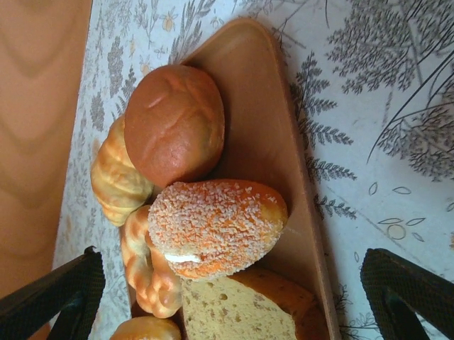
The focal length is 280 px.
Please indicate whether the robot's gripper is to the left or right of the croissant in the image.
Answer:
right
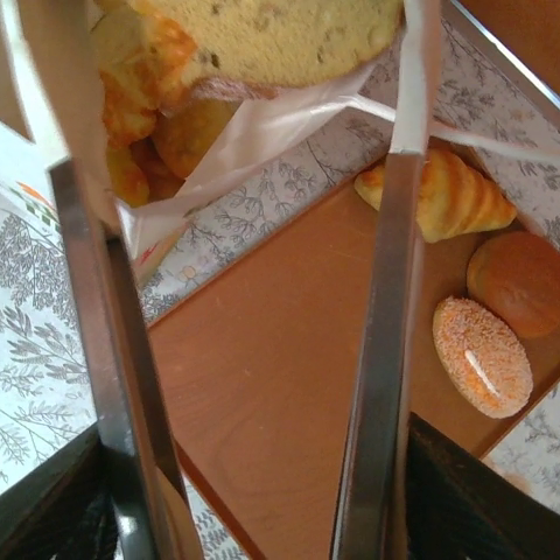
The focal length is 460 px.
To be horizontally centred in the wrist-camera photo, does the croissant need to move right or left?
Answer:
left
